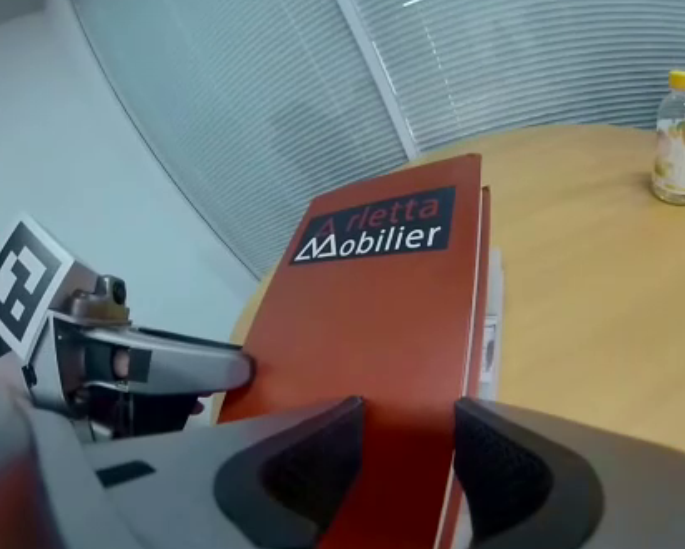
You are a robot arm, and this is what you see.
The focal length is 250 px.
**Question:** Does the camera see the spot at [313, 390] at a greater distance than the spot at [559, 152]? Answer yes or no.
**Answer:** No

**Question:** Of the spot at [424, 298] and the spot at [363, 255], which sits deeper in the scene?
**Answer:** The spot at [363, 255]

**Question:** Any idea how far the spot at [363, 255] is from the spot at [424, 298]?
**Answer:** 4.8 cm

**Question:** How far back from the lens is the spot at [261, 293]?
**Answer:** 55.6 cm

